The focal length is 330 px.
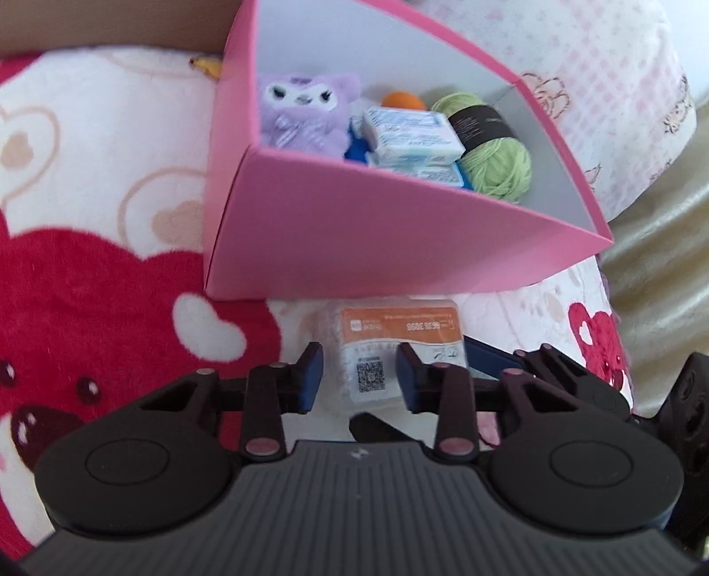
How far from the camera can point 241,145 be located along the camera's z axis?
0.250ft

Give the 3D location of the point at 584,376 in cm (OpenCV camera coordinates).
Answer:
(14.5, 6.6, 16.7)

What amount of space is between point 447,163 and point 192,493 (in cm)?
27.2

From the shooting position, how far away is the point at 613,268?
67.2 cm

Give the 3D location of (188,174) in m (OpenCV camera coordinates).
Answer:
(-0.101, -0.059, 0.173)

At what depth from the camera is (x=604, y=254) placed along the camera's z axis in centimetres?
67.9

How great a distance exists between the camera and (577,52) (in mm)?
250

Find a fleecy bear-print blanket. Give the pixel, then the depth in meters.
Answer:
(111, 310), 0.125 meters

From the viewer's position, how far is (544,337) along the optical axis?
287 mm

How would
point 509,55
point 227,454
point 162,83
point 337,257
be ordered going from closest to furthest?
1. point 227,454
2. point 337,257
3. point 162,83
4. point 509,55

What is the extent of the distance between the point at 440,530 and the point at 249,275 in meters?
0.119

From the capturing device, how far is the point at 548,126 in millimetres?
263

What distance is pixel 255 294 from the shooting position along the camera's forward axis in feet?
0.523

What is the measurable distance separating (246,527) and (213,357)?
0.120 metres

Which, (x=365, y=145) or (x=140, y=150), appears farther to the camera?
(x=365, y=145)

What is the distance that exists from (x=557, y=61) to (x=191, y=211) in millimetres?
390

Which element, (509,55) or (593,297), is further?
(593,297)

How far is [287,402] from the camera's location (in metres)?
0.099

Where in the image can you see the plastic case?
[399, 337]
